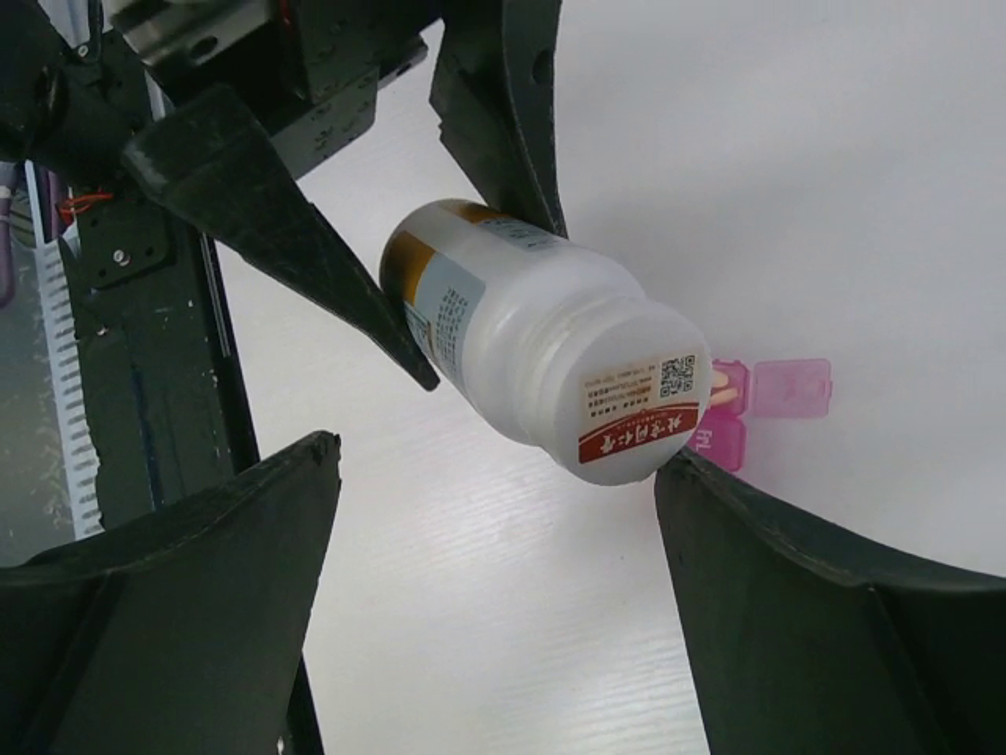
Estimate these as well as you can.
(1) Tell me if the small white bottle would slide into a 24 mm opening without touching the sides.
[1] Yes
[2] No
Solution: [2] No
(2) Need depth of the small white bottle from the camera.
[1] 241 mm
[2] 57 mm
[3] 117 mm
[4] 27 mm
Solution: [3] 117 mm
